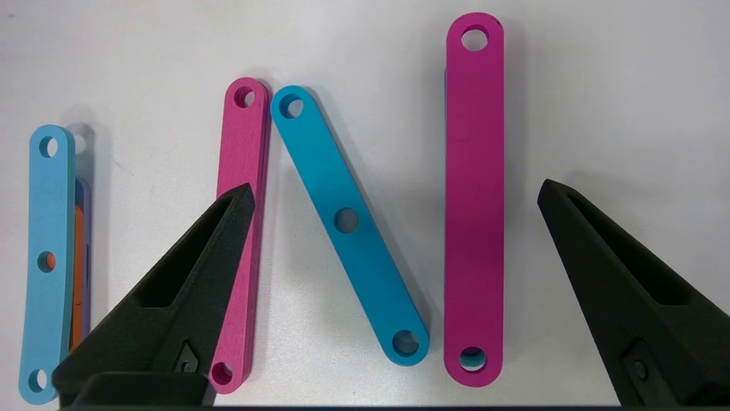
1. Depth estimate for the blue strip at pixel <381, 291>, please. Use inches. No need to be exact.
about 5 in
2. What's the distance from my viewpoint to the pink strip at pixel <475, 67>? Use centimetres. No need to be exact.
about 13 cm
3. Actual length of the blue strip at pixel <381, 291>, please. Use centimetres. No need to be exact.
about 12 cm
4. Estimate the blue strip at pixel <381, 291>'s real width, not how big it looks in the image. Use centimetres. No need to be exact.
about 2 cm
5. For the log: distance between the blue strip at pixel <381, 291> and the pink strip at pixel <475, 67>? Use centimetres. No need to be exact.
about 9 cm
